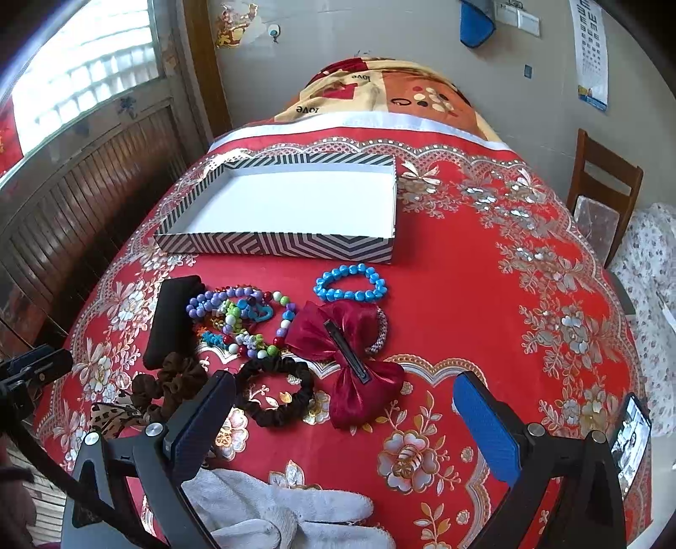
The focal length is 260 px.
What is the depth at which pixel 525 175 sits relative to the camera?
1.236 feet

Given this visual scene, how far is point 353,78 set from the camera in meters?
0.539

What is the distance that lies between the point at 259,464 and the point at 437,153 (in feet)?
1.753

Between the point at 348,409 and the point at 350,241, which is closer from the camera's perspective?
the point at 348,409

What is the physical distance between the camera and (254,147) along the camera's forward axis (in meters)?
0.468

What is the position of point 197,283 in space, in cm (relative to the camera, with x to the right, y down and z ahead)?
(-15.8, -1.8, 25.6)

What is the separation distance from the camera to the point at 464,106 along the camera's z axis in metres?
0.492

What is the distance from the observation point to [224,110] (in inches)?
26.66

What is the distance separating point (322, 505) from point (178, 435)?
13.0 centimetres

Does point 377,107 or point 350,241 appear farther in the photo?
point 377,107

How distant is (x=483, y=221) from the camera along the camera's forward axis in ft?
1.049

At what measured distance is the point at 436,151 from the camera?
41.6 centimetres

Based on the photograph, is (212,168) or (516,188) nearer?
(516,188)

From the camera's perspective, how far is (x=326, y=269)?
0.277m

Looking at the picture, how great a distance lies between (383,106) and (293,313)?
1.701 feet

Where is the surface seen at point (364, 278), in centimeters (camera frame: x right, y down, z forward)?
(2.4, -2.1, 26.4)

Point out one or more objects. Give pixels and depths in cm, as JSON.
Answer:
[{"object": "empty striped cardboard box", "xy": [275, 247], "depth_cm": 28.1}, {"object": "maroon satin bow clip", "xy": [347, 351], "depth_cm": 19.2}]

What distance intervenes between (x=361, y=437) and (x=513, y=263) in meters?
0.263
